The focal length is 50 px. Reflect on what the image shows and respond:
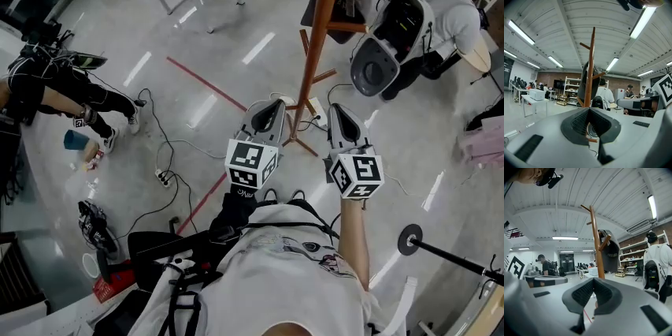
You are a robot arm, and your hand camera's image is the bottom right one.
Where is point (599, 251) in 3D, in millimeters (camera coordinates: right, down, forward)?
(55, -4, 242)

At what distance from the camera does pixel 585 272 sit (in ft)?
11.290

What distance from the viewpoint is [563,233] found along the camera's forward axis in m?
2.431

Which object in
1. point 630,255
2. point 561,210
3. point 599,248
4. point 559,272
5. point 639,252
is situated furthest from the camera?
point 559,272

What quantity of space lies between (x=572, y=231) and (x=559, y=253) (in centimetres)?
356.6

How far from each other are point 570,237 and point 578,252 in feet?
9.622

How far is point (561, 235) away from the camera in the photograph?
102.45 inches

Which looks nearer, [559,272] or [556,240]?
[556,240]

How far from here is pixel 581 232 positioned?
102.14 inches

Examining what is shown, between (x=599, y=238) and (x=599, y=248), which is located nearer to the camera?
(x=599, y=248)

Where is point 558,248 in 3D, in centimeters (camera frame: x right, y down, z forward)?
(-274.4, -35.3, 440.6)

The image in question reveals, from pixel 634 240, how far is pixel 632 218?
59.54 inches

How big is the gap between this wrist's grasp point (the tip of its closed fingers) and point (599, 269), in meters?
0.134

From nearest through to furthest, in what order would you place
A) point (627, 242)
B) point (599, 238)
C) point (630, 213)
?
1. point (599, 238)
2. point (630, 213)
3. point (627, 242)

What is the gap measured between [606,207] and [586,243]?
3.016 metres

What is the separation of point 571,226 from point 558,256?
12.966ft

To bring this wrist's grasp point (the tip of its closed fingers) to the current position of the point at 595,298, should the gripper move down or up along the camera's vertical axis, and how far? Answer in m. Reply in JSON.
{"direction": "down", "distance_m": 1.515}

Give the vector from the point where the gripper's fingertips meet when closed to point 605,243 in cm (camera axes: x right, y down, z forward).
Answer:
(6.6, -9.0, 8.9)

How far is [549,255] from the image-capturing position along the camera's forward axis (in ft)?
11.008

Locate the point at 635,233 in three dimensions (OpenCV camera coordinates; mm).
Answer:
(2751, -1146, 2066)

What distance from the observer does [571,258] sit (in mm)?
5128

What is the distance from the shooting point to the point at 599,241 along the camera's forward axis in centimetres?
25.8

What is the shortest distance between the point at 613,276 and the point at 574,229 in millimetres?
3642

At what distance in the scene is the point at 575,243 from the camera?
12.322 feet

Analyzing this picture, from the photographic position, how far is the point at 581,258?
4.837 meters

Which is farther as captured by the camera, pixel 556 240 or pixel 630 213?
pixel 556 240

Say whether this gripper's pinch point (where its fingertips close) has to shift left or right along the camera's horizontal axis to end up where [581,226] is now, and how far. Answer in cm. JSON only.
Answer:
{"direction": "left", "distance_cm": 32.8}
